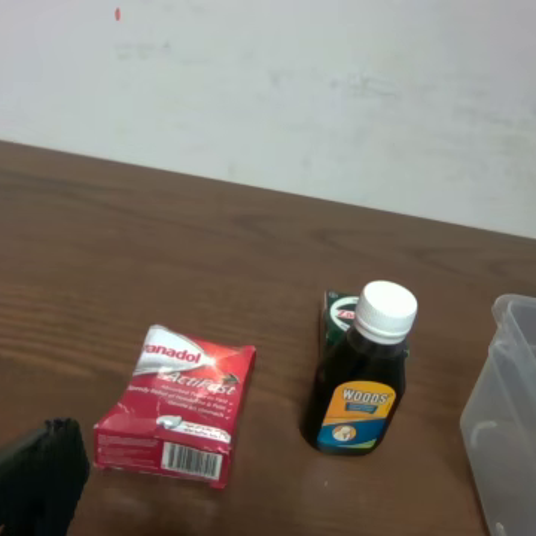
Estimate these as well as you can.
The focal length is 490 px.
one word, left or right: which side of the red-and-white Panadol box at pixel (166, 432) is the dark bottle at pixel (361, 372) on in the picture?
right
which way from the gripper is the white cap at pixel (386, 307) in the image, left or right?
right
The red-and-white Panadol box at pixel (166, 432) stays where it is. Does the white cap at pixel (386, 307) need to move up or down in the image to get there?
down
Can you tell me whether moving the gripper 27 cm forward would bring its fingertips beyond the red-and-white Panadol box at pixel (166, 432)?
yes
